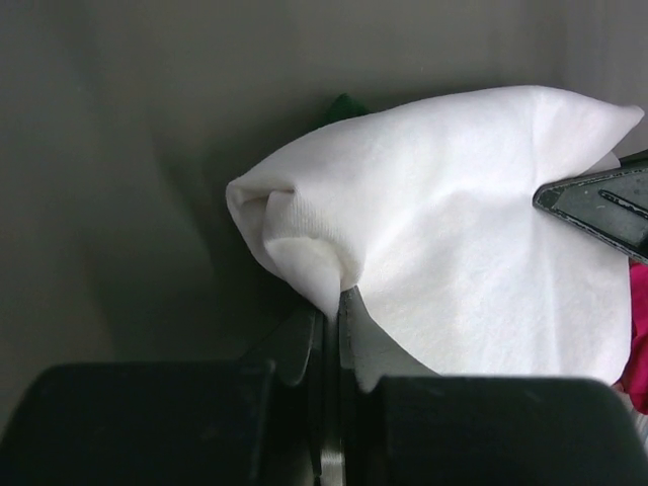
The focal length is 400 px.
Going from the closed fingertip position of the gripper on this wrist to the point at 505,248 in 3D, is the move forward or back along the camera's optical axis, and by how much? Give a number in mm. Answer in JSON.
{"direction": "forward", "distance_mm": 54}

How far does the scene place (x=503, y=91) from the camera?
7.05 inches

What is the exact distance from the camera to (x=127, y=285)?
0.11m

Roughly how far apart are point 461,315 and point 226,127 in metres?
0.12

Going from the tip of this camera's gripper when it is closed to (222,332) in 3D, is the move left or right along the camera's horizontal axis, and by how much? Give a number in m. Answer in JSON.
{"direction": "left", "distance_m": 0.035}

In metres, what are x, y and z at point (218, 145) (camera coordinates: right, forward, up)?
(-0.033, 0.118, 0.029)

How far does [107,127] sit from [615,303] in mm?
285

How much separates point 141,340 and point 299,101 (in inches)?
3.54

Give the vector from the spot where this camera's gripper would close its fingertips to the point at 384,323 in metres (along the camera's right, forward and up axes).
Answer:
(0.020, 0.002, -0.011)

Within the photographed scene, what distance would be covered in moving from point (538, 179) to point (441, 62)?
9.4cm

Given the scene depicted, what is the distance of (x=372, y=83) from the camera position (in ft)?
0.51

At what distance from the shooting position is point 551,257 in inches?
9.12

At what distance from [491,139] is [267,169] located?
0.358ft

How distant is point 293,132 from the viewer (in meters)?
0.14

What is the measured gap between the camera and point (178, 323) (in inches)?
4.58

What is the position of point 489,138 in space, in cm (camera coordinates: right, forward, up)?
(6.9, 17.0, 4.6)

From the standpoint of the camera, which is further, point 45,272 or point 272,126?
point 272,126

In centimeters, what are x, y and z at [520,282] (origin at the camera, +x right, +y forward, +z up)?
(10.1, 20.8, -2.1)

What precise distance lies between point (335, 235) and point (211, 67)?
0.198 feet

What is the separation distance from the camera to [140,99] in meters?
0.10

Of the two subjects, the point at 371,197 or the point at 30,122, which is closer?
the point at 30,122

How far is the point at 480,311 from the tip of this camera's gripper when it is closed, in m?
0.08

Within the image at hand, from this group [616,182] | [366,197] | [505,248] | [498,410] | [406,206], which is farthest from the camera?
[616,182]

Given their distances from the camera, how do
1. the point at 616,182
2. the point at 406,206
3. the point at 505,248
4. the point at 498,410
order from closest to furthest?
the point at 498,410 → the point at 406,206 → the point at 505,248 → the point at 616,182

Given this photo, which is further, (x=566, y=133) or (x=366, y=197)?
(x=566, y=133)

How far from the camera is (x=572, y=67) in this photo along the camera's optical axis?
0.929 feet

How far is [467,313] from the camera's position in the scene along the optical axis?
0.18 metres
